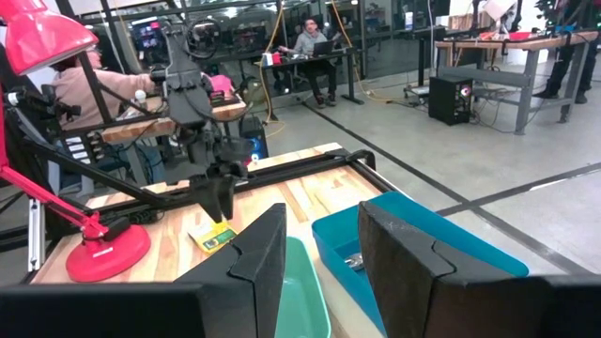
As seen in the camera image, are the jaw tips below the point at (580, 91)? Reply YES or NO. YES.
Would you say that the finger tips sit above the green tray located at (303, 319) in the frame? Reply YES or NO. YES.
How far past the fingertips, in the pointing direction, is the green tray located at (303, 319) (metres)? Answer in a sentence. The approach-axis offset between the TCP and the green tray located at (303, 319) is 0.22 metres.
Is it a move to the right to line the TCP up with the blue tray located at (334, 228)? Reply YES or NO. YES
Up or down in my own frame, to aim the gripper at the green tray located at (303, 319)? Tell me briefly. Move down.
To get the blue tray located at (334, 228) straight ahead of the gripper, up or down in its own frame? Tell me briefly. It's down in the gripper's frame.
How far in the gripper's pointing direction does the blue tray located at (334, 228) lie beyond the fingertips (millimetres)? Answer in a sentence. Along the gripper's pointing direction, the blue tray located at (334, 228) lies ahead of the fingertips by 367 millimetres.
